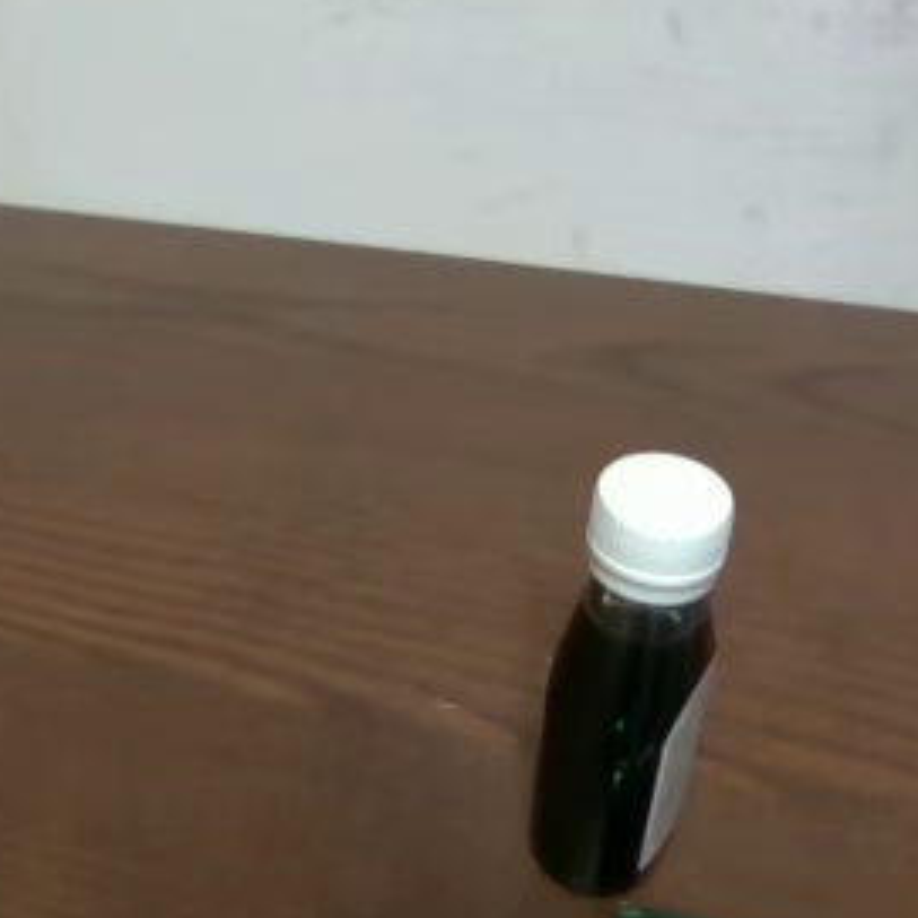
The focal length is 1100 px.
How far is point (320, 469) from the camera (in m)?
0.443
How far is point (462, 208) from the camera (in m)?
0.611
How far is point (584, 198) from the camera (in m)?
0.591
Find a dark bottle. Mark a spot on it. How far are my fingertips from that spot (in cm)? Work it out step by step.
Where the fingertips would meet: pixel (408, 846), depth ~ 9.5 cm
Dark bottle: pixel (631, 662), depth ~ 24.3 cm
Ahead = object depth - fingertip depth = 24.3 - 9.5 = 14.8 cm
Right of the fingertips ~ 4.8 cm
Down from the fingertips ~ 1.2 cm
Straight-line distance = sqrt(ahead**2 + right**2 + down**2) = sqrt(14.8**2 + 4.8**2 + 1.2**2) = 15.6 cm
